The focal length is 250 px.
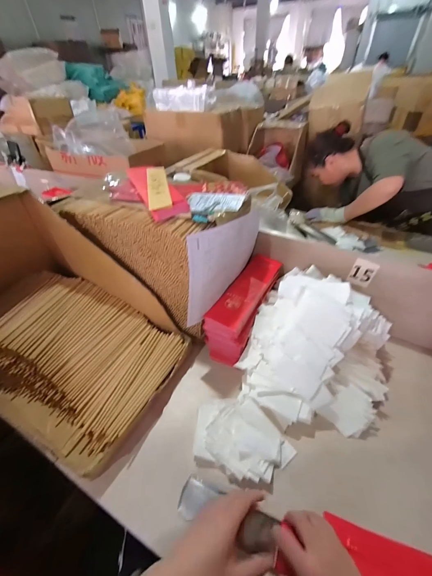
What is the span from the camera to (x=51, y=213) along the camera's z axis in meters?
0.57

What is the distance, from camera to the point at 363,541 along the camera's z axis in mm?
369

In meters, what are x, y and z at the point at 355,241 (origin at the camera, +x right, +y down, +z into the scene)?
(0.527, -0.178, 0.948)

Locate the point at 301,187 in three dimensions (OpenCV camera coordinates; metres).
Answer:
(0.527, -0.624, 1.551)

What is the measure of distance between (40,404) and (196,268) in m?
0.46

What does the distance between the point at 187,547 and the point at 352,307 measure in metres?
0.47

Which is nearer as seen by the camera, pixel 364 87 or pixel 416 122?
pixel 364 87

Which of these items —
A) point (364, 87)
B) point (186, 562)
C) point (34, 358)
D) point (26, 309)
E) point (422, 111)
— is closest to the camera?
point (186, 562)

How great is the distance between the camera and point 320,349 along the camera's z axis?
1.629ft

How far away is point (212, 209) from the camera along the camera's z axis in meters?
0.53

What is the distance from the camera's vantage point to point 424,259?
0.85 meters

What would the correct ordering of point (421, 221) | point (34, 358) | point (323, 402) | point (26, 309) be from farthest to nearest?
point (421, 221)
point (26, 309)
point (34, 358)
point (323, 402)

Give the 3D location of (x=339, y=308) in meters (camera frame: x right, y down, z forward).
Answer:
(0.252, 0.042, 0.509)

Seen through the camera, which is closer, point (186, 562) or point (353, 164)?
point (186, 562)

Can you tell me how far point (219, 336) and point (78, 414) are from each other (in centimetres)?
31.7

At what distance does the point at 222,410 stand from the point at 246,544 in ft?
0.66

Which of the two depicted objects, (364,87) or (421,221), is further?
(364,87)

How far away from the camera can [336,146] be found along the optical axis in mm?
1055

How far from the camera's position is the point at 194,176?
1.01m

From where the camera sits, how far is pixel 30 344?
54.2cm

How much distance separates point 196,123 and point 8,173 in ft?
3.15

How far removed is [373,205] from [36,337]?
1.10 m

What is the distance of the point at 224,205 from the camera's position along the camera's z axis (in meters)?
0.54
